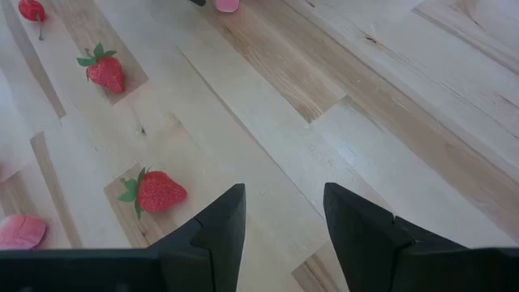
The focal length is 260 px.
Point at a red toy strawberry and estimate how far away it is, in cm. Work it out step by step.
Position in the image: (105, 68)
Endpoints: (96, 83), (113, 50)
Apparent span = √((113 - 96)² + (83 - 50)²) = 37 px
Actual span ≈ 3.7 cm
Depth = focal length × actual span / apparent span = 260 × 3.7 / 37 = 26.0 cm
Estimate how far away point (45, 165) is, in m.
0.251
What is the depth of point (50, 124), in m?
0.269
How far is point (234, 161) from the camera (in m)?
0.224
